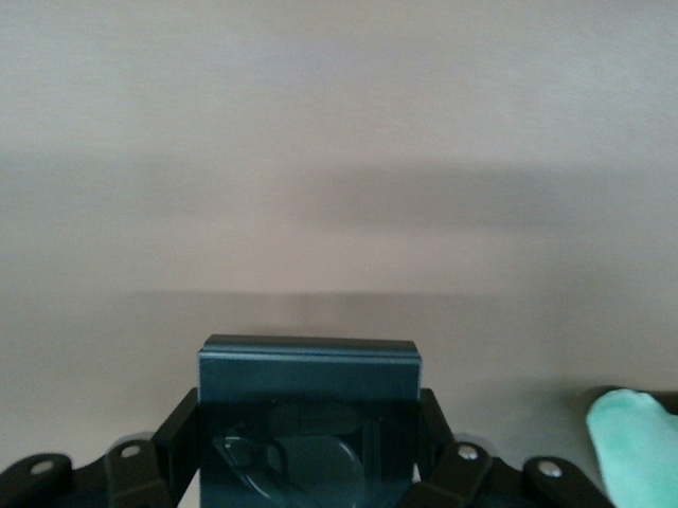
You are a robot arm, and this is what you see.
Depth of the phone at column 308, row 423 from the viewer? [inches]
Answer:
The depth is 5.1 inches.
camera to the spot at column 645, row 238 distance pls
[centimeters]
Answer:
21.7 centimeters, roughly.
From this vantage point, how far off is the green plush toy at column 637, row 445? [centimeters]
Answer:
I'd say 21.4 centimeters.
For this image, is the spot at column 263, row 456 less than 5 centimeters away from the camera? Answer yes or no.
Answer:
no
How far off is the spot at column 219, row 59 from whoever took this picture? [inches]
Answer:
The depth is 7.1 inches.
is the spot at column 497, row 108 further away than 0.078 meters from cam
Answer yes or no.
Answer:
yes
